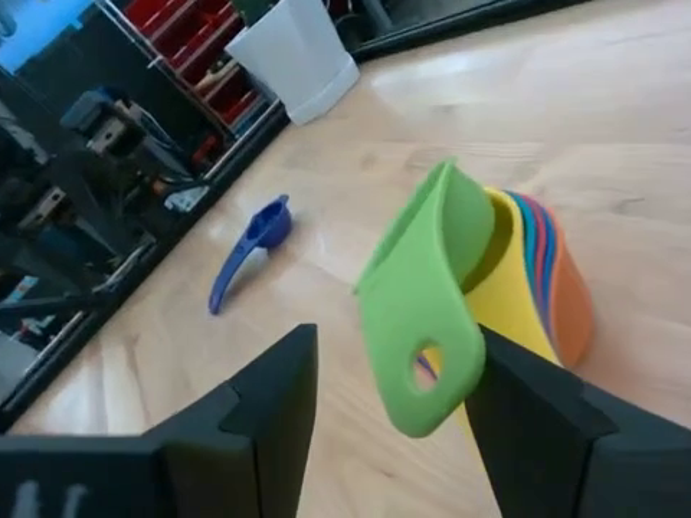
farther from camera (the spot at (572, 492) vs the spot at (53, 390)) - the spot at (53, 390)
camera range to the spot at (195, 212) - 68 centimeters
depth at the spot at (187, 226) - 69 centimeters
camera range to the spot at (15, 226) - 34 centimeters
the spot at (295, 453) depth - 8 centimeters
the spot at (457, 127) depth (from camera) - 38 centimeters
Distance (the spot at (457, 127), the spot at (53, 390)) - 60 centimeters
